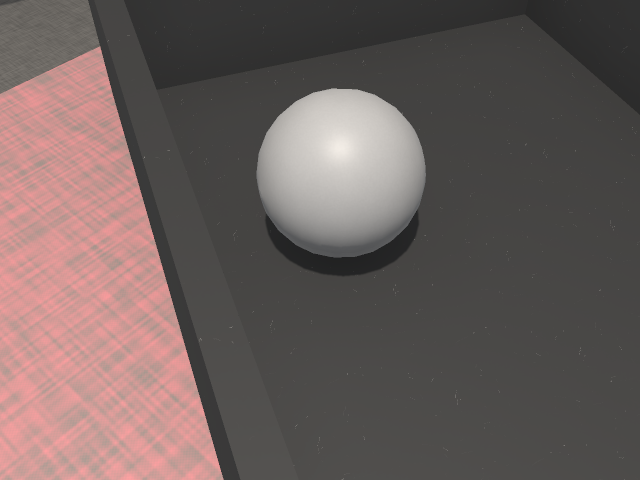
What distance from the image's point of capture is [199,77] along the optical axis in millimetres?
376

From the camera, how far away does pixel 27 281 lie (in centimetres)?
28.4

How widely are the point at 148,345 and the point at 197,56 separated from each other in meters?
0.173

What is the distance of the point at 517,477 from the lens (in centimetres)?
22.4

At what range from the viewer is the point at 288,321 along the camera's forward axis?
10.49 inches

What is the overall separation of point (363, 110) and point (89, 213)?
5.47 inches

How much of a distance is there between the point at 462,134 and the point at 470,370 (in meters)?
0.139

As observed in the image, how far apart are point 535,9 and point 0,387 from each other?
353mm

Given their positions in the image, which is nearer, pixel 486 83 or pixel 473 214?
pixel 473 214

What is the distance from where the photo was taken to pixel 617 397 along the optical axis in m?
0.244

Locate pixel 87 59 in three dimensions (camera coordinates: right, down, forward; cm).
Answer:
(-13.4, -10.4, 39.8)

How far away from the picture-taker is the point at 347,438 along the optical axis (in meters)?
0.233

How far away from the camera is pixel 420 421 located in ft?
0.779

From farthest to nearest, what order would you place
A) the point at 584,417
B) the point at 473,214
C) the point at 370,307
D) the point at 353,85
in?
the point at 353,85 → the point at 473,214 → the point at 370,307 → the point at 584,417

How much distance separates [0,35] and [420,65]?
1747 millimetres

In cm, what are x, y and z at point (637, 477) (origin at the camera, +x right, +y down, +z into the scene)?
(10.3, 7.7, 22.4)

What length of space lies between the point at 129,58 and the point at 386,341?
139mm

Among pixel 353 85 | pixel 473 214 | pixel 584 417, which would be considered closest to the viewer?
pixel 584 417

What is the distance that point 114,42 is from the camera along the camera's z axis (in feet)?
0.609

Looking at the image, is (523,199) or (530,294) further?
(523,199)

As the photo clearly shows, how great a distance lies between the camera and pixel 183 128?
34.9 cm

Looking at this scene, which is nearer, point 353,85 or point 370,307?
point 370,307

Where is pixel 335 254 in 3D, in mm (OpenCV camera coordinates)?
(6, 6, 266)
